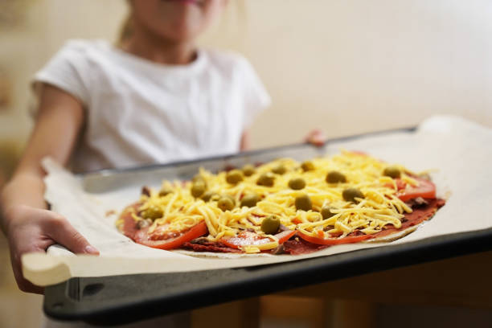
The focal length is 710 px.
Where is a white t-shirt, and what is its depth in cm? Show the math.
Pixel: (155, 104)
Endpoints: (34, 82), (264, 108)
Span in the image = √((264 − 34)² + (108 − 82)²) = 231 px
Real span ≈ 32.2 cm
Distance from the camera = focal length × real span ÷ span in the image = 710 × 32.2 ÷ 231 = 99.0 cm
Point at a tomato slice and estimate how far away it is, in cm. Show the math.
Pixel: (334, 239)
Endpoints: (297, 234), (371, 237)
Span in the image = √((371 − 297)² + (237 − 234)²) = 74 px
Real span ≈ 6.1 cm
Distance from the camera = focal length × real span ÷ span in the image = 710 × 6.1 ÷ 74 = 58.5 cm
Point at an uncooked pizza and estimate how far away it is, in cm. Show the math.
Pixel: (283, 207)
Endpoints: (116, 221), (442, 199)
Span in the image = √((442 − 116)² + (221 − 199)²) = 327 px
Real span ≈ 30.3 cm
Distance from the camera = focal length × real span ÷ span in the image = 710 × 30.3 ÷ 327 = 65.8 cm
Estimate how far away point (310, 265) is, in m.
0.54
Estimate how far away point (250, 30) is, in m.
1.39
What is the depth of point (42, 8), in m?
1.37
